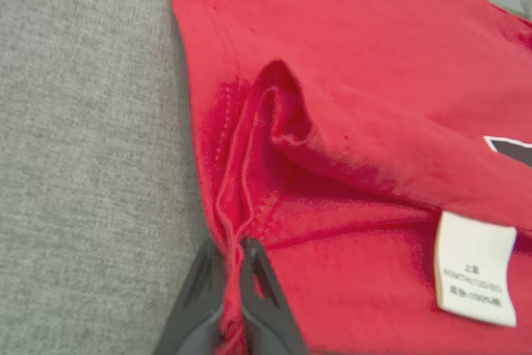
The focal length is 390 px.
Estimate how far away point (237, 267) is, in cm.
9.2
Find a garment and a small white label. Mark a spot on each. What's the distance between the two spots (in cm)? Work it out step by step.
Garment: pixel (359, 121), depth ≈ 11.0 cm
Small white label: pixel (471, 240), depth ≈ 12.7 cm
Offset across the image ≈ 5.5 cm
Depth offset = 12.7 - 11.0 = 1.7 cm
Distance = √(offset across the image² + depth offset²) = √(5.5² + 1.7²) = 5.8 cm
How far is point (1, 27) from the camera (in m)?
0.110
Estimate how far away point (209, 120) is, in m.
0.116
